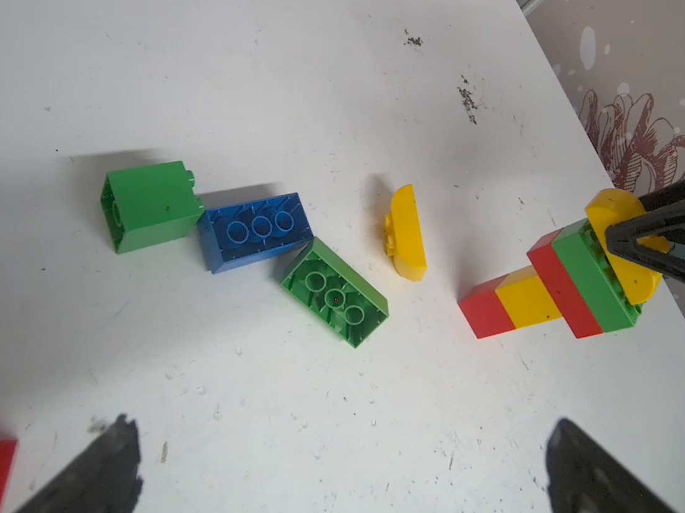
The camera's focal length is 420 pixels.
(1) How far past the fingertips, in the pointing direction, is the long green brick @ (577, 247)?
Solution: ~16.7 cm.
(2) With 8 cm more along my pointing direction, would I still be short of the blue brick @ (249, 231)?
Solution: Yes.
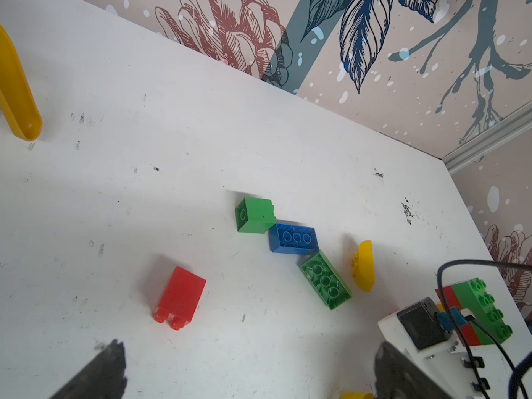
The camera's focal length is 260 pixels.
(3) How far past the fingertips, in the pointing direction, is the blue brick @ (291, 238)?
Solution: ~22.0 cm.
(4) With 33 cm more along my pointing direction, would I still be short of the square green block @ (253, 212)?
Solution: No.
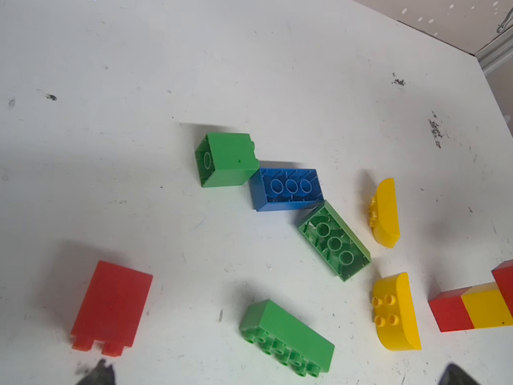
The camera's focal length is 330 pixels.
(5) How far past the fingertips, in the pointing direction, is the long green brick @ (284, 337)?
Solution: ~10.1 cm.
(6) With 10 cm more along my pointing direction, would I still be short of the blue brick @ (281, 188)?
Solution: Yes.
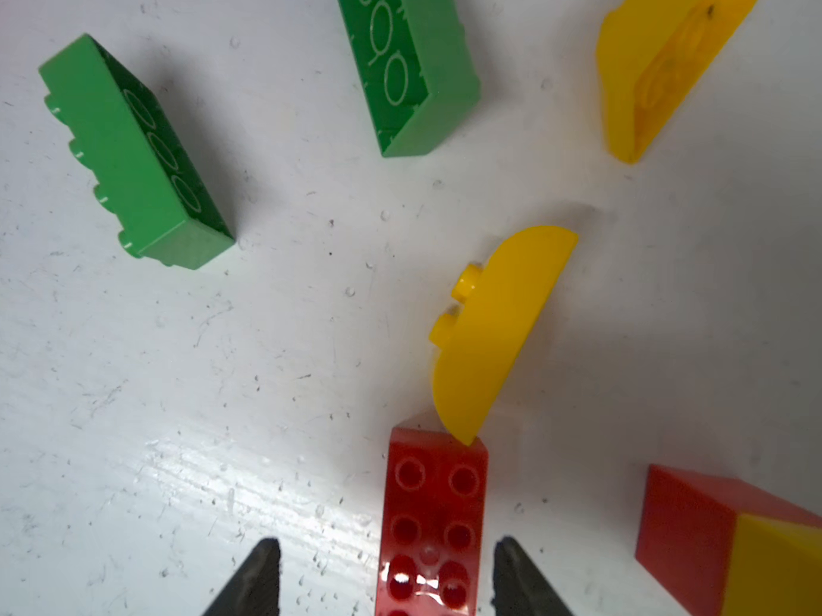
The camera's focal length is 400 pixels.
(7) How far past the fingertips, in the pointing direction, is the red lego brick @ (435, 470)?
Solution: ~2.5 cm.
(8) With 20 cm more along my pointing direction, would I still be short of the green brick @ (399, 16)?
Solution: No.
